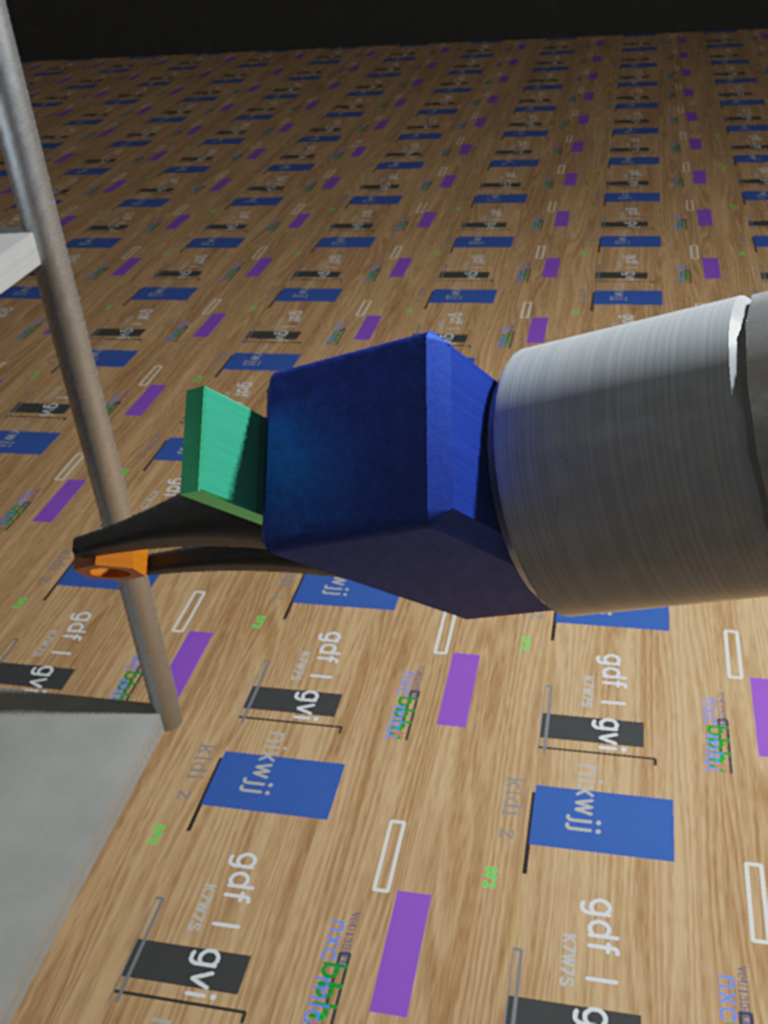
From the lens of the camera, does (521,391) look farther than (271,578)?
No

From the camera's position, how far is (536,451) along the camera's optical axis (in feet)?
0.712

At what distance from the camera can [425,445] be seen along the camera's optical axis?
211 millimetres

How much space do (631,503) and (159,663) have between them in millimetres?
484

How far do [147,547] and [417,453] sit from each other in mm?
114

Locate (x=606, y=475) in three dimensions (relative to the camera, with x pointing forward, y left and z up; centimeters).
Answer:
(20.9, -4.5, 0.7)

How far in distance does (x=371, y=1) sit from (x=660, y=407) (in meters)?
2.850

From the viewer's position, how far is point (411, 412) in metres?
0.215

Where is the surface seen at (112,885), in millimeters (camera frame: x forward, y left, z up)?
(575, 150, -207)

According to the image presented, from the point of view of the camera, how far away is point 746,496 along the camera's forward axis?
0.197 metres

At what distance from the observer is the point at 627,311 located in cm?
118.2

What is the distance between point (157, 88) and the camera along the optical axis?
8.258 feet

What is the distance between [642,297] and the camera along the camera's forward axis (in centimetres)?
121.3

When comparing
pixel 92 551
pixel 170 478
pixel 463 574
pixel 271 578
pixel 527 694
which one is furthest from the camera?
pixel 170 478

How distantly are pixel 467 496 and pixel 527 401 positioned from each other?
26 mm

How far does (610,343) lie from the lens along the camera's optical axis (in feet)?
0.726

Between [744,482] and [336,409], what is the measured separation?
0.280 feet

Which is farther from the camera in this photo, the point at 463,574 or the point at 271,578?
the point at 271,578

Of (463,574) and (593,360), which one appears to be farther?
(463,574)

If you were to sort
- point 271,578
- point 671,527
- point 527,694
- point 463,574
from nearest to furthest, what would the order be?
point 671,527 < point 463,574 < point 527,694 < point 271,578

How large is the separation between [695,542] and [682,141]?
174.1 centimetres

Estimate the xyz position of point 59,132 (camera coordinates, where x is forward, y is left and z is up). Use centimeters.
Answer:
(218.9, 68.3, 79.9)

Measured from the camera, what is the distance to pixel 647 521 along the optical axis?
0.682 feet
